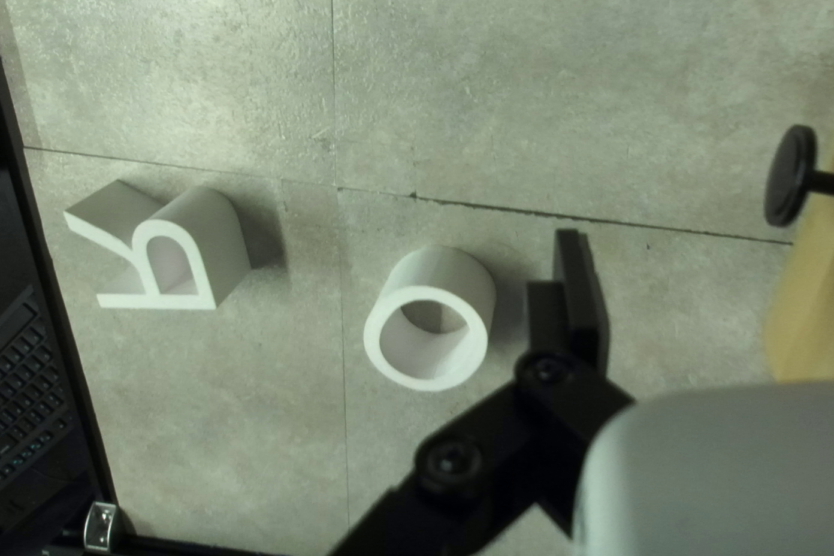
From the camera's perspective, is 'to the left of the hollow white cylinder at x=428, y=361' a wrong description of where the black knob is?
yes
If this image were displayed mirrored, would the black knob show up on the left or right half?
left
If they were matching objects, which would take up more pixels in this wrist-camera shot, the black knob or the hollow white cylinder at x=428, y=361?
the black knob
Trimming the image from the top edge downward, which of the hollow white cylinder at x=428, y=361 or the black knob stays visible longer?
the hollow white cylinder
